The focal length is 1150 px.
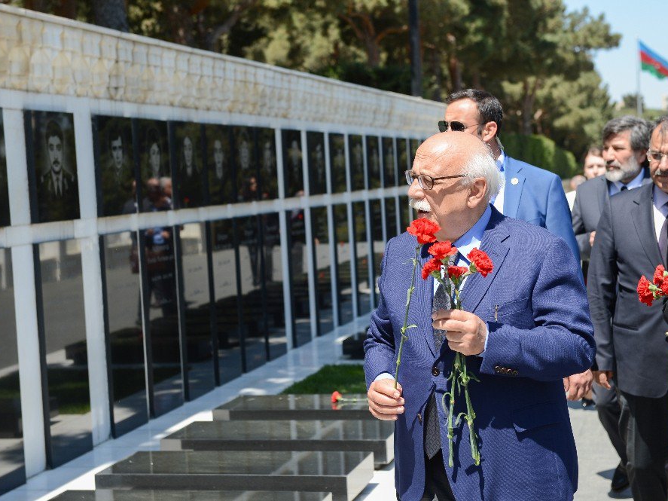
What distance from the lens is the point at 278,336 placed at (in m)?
13.8

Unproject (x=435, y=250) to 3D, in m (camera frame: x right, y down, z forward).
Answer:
(0.26, 0.00, 3.00)

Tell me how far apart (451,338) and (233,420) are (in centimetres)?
560

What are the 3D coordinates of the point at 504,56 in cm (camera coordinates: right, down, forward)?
(706, -803, 4795)

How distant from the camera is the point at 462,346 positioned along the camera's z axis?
3.08 meters

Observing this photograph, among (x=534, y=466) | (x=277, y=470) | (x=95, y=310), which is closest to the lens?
(x=534, y=466)

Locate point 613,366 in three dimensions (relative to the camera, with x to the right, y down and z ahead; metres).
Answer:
(1.35, 0.56, 5.60)

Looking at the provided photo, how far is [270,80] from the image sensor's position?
13.5 m

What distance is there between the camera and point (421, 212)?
13.9 feet

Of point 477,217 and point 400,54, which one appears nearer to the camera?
point 477,217

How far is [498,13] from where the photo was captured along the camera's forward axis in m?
43.2

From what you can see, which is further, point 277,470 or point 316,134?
point 316,134

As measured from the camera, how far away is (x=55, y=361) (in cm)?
834

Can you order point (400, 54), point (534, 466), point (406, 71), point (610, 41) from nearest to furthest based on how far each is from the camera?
point (534, 466) < point (406, 71) < point (400, 54) < point (610, 41)

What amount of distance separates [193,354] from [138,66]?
111 inches

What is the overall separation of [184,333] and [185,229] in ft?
3.23

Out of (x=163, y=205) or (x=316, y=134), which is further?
(x=316, y=134)

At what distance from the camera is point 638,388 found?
5.38 m

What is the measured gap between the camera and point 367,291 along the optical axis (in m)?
18.0

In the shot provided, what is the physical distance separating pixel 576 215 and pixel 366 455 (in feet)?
7.37

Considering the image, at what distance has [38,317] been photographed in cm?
808

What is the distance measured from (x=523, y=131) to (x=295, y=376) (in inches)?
2628

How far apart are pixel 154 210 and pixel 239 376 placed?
2844 mm
